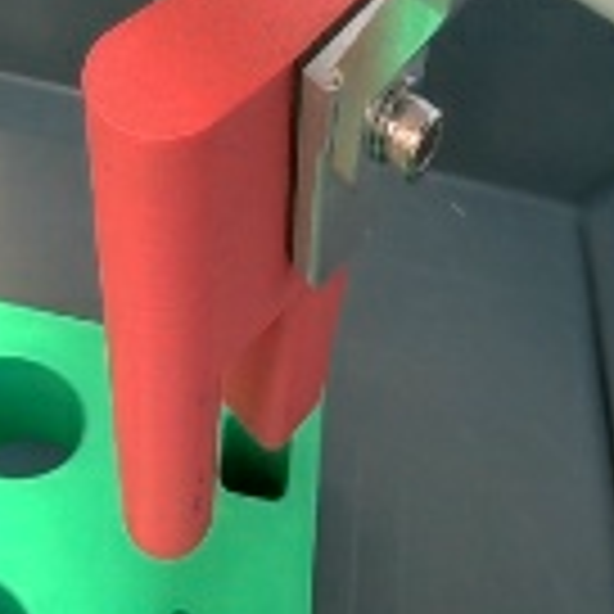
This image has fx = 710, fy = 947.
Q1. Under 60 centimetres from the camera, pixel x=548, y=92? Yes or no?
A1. Yes

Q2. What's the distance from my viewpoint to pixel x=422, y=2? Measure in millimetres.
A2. 114 millimetres

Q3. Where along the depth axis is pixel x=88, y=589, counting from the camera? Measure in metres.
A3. 0.230 metres

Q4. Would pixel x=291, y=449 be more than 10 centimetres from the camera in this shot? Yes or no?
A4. Yes

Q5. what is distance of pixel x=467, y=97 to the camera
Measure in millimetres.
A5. 398 millimetres

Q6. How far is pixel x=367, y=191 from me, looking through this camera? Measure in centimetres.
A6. 13.0 centimetres

